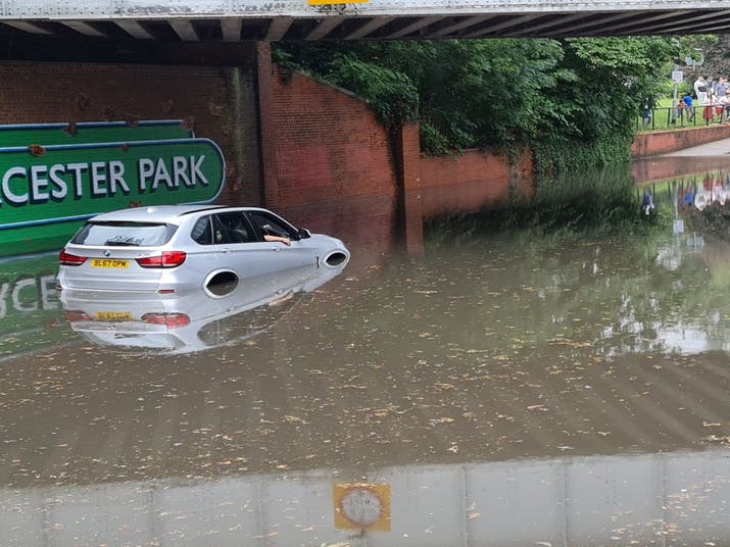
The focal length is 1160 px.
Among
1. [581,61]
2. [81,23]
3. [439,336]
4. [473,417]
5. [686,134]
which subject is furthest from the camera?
[686,134]

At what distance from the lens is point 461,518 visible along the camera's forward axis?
707 centimetres

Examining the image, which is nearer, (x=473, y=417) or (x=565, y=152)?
(x=473, y=417)

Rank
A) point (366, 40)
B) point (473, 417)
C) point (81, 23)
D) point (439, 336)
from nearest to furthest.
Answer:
point (473, 417), point (439, 336), point (81, 23), point (366, 40)

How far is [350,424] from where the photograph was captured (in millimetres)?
9388

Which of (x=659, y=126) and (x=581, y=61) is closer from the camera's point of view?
(x=581, y=61)

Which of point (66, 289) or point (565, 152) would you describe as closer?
point (66, 289)

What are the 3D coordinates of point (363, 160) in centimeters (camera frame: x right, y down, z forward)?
(-2, -323, 3347)

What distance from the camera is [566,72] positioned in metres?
42.6

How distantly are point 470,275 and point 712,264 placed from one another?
407cm

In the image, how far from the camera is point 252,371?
1144 cm

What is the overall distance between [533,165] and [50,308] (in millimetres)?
30970

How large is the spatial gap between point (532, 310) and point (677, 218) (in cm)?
1362

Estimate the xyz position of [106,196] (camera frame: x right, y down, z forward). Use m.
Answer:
(-5.58, -1.67, 25.66)

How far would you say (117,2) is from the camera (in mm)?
19630

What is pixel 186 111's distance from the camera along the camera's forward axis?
2763 cm

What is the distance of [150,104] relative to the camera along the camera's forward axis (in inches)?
1049

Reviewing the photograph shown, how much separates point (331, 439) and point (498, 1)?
12579 mm

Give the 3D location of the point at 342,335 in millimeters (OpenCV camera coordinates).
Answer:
(-251, 700, 13221)

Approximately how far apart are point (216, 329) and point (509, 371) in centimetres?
416

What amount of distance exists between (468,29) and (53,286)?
10.6 meters

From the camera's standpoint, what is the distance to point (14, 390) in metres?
11.0

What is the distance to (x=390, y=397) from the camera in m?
10.2
